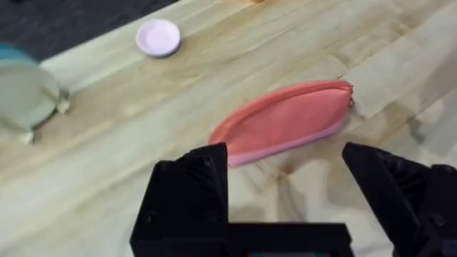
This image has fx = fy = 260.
What length does the bag seen at column 294, row 115 have?
(A) 8.8 inches (B) 5.2 inches (C) 15.0 inches
A
For a two-finger grasp, how wide is the small pale pink dish seen at column 158, row 34?
(A) 6.7 inches (B) 14.4 inches (C) 3.1 inches (D) 30.8 inches
C
Do you think the bag seen at column 294, row 115 or the small pale pink dish seen at column 158, row 34 is closer to the camera?
(A) the bag (B) the small pale pink dish
A
